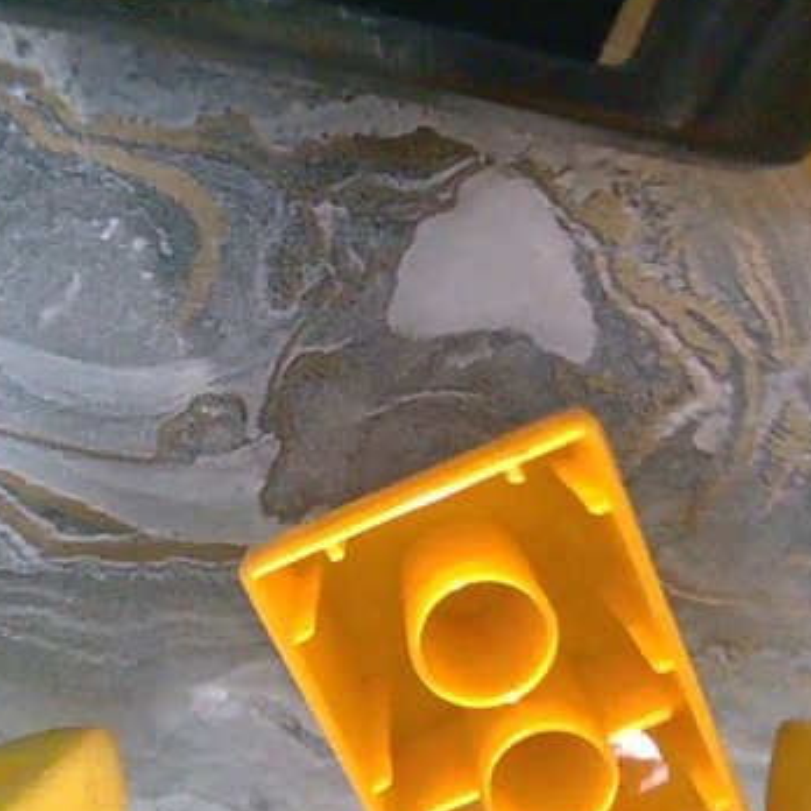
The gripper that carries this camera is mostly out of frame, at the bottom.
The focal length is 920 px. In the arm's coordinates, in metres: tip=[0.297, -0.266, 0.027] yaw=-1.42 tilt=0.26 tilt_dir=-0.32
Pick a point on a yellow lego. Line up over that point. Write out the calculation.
Yellow lego: pixel (525, 732)
Spot straight below the gripper: (441, 776)
Gap right in the image ≈ 0.006 m
Gap up in the image ≈ 0.009 m
Image right, in the arm's axes = (cos(yaw), sin(yaw)) = (cos(-1.42), sin(-1.42)) = (0.150, -0.989)
Image up, in the arm's axes = (-sin(yaw), cos(yaw)) = (0.989, 0.150)
Move = gap right × image right + gap up × image up = 0.006 × (0.150, -0.989) + 0.009 × (0.989, 0.150) = (0.010, -0.005) m
Target = tip + move = (0.297, -0.266) + (0.010, -0.005) = (0.307, -0.271) m
Length of the move = √(0.010² + (-0.005)²) = 0.011 m
Already lined up (within 0.02 m)? 0.011 < 0.02, so yes
